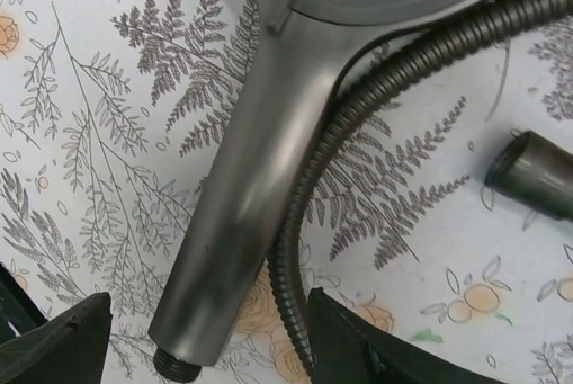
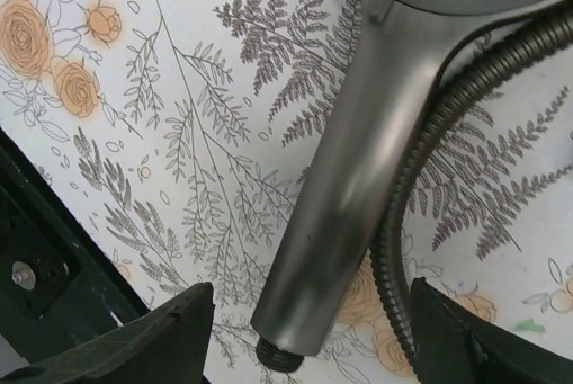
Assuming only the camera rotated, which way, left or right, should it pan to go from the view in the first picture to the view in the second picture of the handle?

left

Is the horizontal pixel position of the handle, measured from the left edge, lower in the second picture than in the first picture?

no

